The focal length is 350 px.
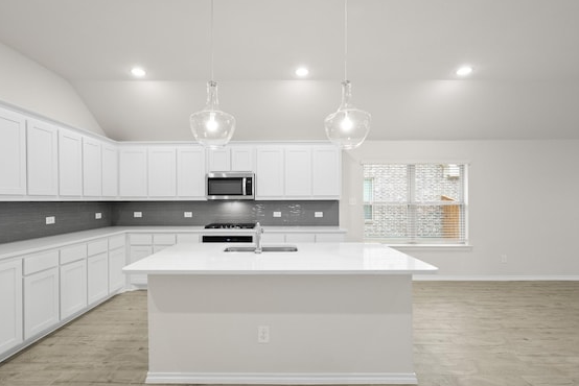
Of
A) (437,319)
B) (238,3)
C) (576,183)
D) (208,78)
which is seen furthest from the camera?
(576,183)

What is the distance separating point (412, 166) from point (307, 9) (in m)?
3.56

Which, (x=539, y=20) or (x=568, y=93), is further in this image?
(x=568, y=93)

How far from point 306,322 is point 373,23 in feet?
9.61

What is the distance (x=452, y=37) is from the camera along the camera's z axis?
148 inches

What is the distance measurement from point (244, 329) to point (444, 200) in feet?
15.3

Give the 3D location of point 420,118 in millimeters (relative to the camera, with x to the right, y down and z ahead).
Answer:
(2072, -1177, 5502)

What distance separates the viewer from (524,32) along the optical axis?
371 cm

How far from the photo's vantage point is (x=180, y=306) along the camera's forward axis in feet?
8.52

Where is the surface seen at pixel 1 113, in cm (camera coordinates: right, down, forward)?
(-258, -72, 312)

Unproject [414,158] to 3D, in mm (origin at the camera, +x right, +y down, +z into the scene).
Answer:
(2127, -593, 5918)

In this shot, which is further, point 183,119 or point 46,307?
point 183,119

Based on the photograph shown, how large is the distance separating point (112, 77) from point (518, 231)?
6.75m

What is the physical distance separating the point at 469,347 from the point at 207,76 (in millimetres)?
4337

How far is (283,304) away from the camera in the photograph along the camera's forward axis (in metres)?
2.60

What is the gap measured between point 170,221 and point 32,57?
294 cm

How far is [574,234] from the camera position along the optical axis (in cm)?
583

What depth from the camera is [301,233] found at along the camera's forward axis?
521 cm

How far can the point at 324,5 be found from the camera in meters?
3.29

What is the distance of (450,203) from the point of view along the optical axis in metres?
5.98

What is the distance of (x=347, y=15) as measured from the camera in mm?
3400

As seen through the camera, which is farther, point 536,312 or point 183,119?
point 183,119

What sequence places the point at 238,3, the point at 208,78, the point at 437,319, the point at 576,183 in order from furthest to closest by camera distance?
the point at 576,183
the point at 208,78
the point at 437,319
the point at 238,3
